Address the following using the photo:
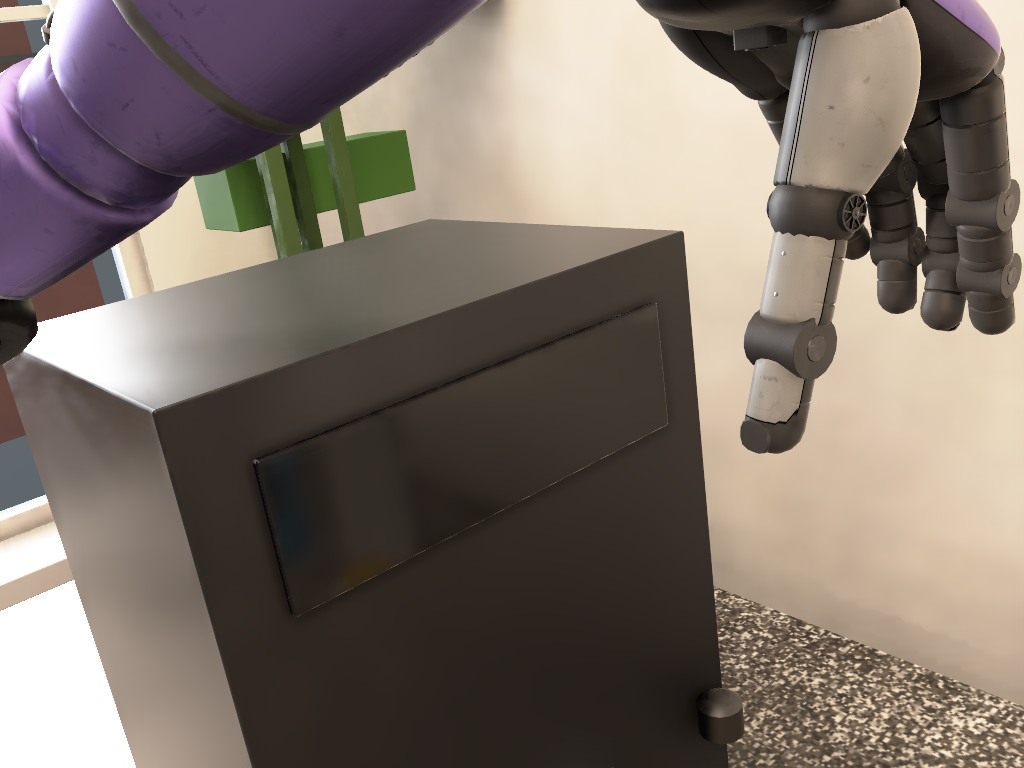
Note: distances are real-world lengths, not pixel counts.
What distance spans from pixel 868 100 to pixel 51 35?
0.35 m

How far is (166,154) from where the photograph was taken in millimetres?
436

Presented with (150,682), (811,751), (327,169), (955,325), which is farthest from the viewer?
(327,169)

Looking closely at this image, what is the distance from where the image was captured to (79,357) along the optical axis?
0.56 meters

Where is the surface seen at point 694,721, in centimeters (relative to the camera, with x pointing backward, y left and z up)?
(-76.0, -14.6, -26.9)

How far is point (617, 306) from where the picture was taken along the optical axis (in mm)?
626

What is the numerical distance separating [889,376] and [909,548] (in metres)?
0.18

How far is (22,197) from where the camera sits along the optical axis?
45.8 cm

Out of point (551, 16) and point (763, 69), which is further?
point (551, 16)

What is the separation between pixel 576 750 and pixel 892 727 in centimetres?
32.5

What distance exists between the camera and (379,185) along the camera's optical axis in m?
1.24

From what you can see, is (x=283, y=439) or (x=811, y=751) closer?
(x=283, y=439)

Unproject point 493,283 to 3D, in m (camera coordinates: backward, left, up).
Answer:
(-0.586, 0.011, 0.062)

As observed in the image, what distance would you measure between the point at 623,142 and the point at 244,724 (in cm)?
79.2

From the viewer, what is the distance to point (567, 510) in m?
0.62

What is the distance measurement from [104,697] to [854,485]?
0.83m

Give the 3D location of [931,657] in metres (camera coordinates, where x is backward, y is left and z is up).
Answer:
(-0.991, -0.437, -0.285)

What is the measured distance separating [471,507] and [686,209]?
1.946ft

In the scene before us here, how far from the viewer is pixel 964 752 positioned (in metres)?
0.79

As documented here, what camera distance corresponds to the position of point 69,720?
1.00 m

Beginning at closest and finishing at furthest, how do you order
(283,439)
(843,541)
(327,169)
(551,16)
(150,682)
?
1. (283,439)
2. (150,682)
3. (843,541)
4. (551,16)
5. (327,169)

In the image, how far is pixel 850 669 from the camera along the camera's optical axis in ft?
2.96
